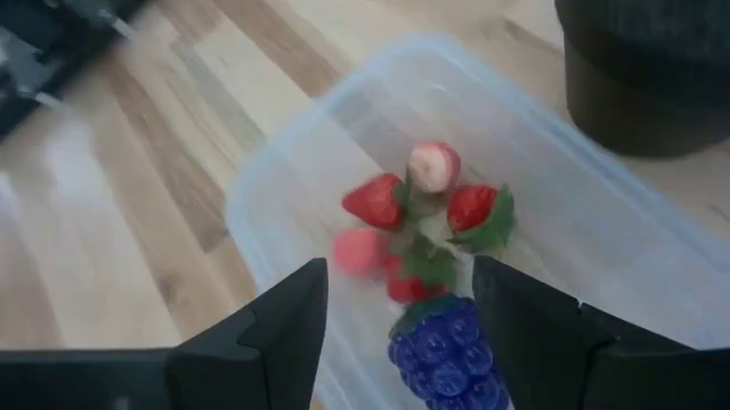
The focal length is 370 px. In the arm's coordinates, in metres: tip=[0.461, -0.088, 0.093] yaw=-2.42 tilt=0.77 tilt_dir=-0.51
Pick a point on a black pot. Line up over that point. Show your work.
Black pot: at (647, 47)
Going straight down, the gripper lands at: (434, 298)
Gap right in the picture ≈ 0.083 m
Gap up in the picture ≈ 0.073 m
Picture right, in the arm's axes = (cos(yaw), sin(yaw)) = (cos(-2.42), sin(-2.42)) = (-0.751, -0.661)
Picture up, in the arm's axes = (-sin(yaw), cos(yaw)) = (0.661, -0.751)
Move = gap right · picture right + gap up · picture up = 0.083 · (-0.751, -0.661) + 0.073 · (0.661, -0.751) = (-0.014, -0.110) m
New position = tip + move = (0.461, -0.088) + (-0.014, -0.110) = (0.447, -0.198) m
Distance to move = √((-0.014)² + (-0.110)²) = 0.111 m
Lined up before moving (within 0.02 m)? 0.111 ≥ 0.02, so no
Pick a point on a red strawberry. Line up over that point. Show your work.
Red strawberry: at (371, 204)
Going straight down, the gripper lands at: (434, 298)
Gap right in the picture ≈ -0.031 m
Gap up in the picture ≈ 0.050 m
Picture right, in the arm's axes = (cos(yaw), sin(yaw)) = (cos(-2.42), sin(-2.42)) = (-0.751, -0.661)
Picture up, in the arm's axes = (-sin(yaw), cos(yaw)) = (0.661, -0.751)
Move = gap right · picture right + gap up · picture up = -0.031 · (-0.751, -0.661) + 0.050 · (0.661, -0.751) = (0.056, -0.017) m
New position = tip + move = (0.461, -0.088) + (0.056, -0.017) = (0.517, -0.105) m
Distance to move = √(0.056² + (-0.017)²) = 0.059 m
Lined up before moving (within 0.02 m)? 0.059 ≥ 0.02, so no
